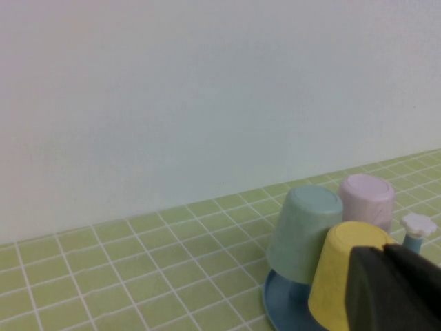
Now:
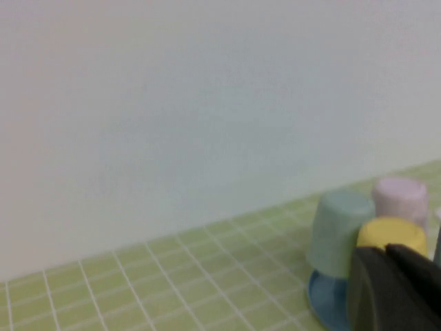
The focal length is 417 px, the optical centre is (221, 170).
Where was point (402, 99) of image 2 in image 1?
[368, 95]
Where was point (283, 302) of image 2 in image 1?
[238, 300]
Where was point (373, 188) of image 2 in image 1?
[341, 186]
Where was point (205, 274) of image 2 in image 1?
[156, 267]
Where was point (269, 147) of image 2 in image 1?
[232, 134]
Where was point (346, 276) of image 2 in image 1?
[308, 279]
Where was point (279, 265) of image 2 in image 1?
[235, 260]
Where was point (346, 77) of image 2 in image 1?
[317, 68]
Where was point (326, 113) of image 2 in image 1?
[294, 103]
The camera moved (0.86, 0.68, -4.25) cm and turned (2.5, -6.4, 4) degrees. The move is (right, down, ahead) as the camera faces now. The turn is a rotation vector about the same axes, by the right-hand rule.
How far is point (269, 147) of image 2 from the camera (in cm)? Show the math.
Match in image 1: (232, 134)
Lens distortion: small
With the camera's turn undone = (232, 134) rotated by (-2.5, 6.4, -4) degrees = (277, 150)
Shift in x = 277 - 269 = 8 px, too small to triangulate
Estimated depth: about 70.9 cm
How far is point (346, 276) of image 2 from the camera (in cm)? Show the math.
Match in image 1: (308, 279)
Lens distortion: small
With the camera's turn undone = (308, 279) rotated by (-2.5, 6.4, -4) degrees = (368, 294)
Shift in x = 368 - 346 = 22 px
Pixels from centre = 368 - 221 = 147 px
Depth = (focal length * move right - pixels from centre * move ahead) / shift = (417 * 0.86 - 147 * (-4.25)) / 22 = (358.62 - (-624.75)) / 22 = 983.37 / 22 = 44.7 cm
